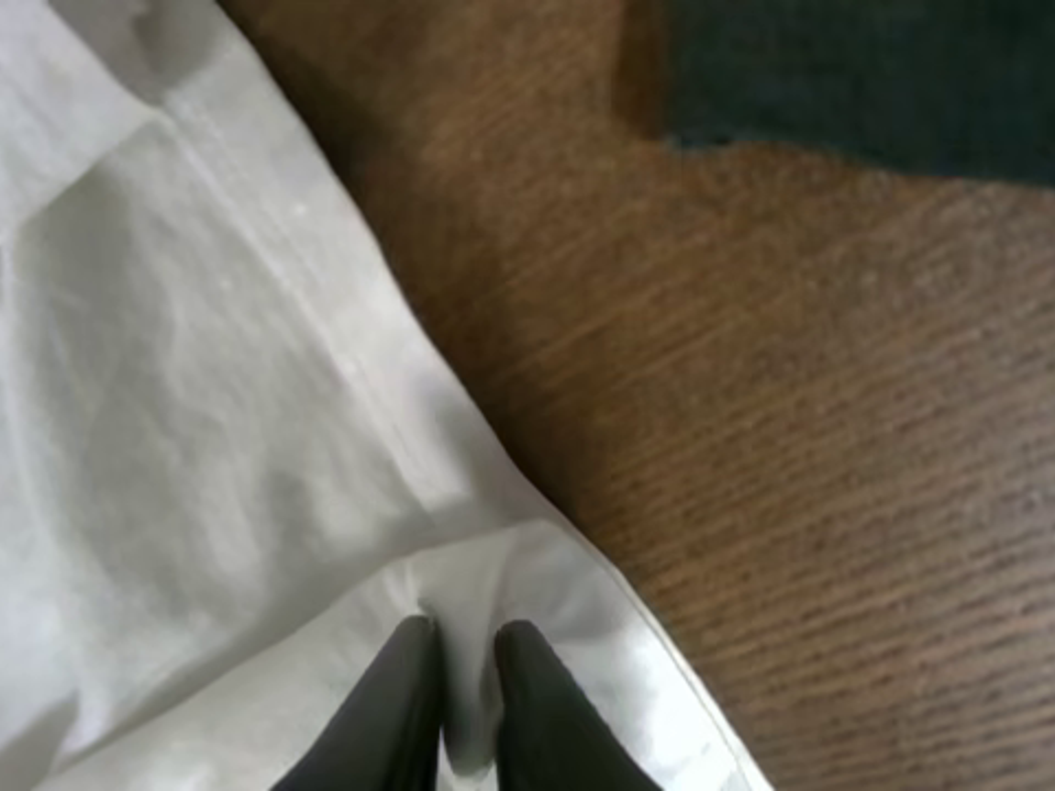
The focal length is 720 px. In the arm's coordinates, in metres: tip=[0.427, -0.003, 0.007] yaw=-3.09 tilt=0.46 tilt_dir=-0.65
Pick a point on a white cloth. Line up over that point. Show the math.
White cloth: at (135, 458)
Spot straight below the gripper: (495, 612)
Offset right in the picture ≈ -0.071 m
Offset up in the picture ≈ 0.018 m
Picture right, in the arm's axes = (cos(yaw), sin(yaw)) = (cos(-3.09), sin(-3.09)) = (-0.999, -0.052)
Picture up, in the arm's axes = (-sin(yaw), cos(yaw)) = (0.052, -0.999)
Move = offset right * picture right + offset up * picture up = -0.071 * (-0.999, -0.052) + 0.018 * (0.052, -0.999) = (0.072, -0.014) m
New position = tip + move = (0.427, -0.003) + (0.072, -0.014) = (0.499, -0.017) m
Distance to move = sqrt(0.072^2 + (-0.014)^2) = 0.073 m
Lined up already (within 0.02 m)? 0.073 >= 0.02, so no
